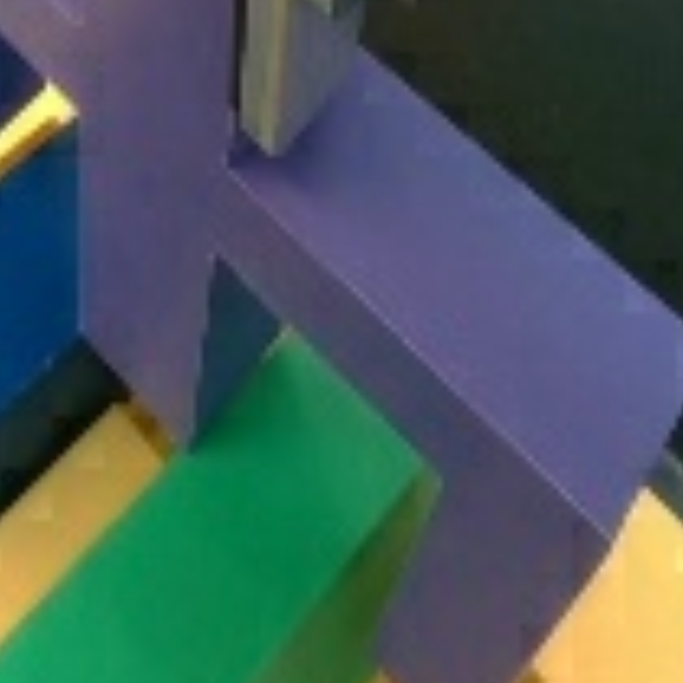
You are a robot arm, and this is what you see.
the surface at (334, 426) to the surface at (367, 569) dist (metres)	0.02
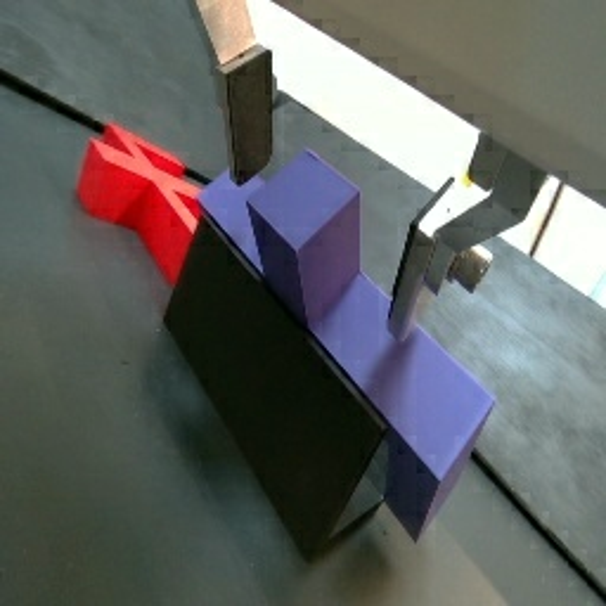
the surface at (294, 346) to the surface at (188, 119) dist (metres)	0.42
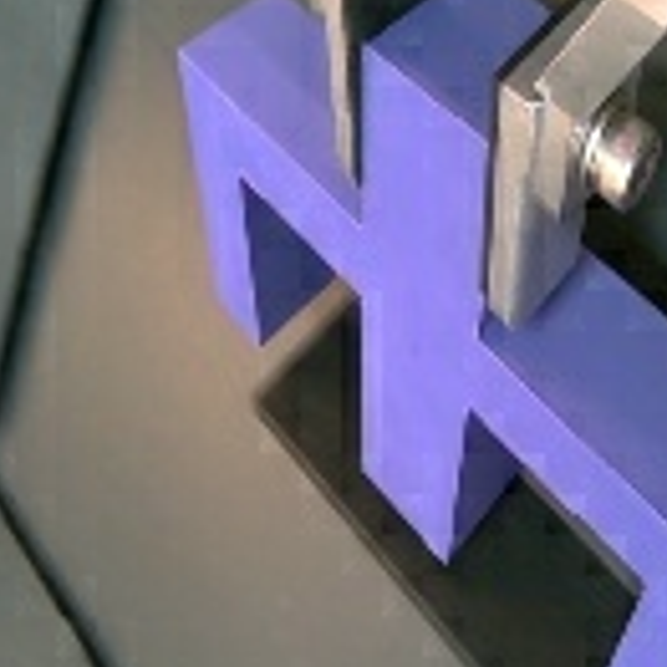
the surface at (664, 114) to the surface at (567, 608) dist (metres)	0.10
